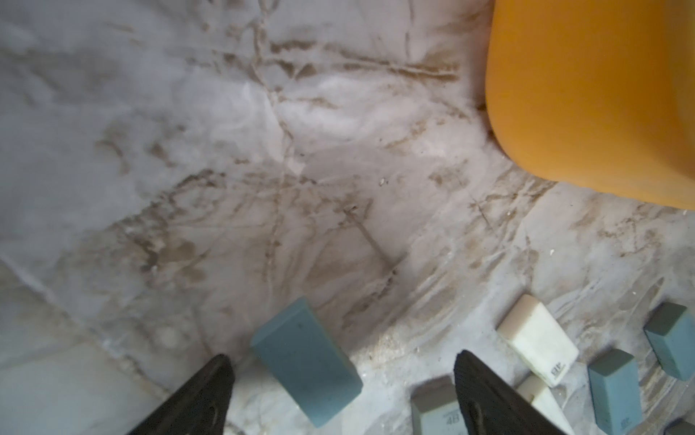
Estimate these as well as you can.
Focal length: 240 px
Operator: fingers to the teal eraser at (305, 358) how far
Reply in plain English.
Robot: The Euclidean distance from the gripper fingertips to the teal eraser at (305, 358) is 15 millimeters.
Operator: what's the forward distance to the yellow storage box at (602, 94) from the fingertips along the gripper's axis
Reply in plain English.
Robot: Looking down the gripper's axis, the fingertips are behind the yellow storage box at (602, 94) by 11 millimeters.
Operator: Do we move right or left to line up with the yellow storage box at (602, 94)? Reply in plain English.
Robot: For alignment with the yellow storage box at (602, 94), the direction of travel is right.
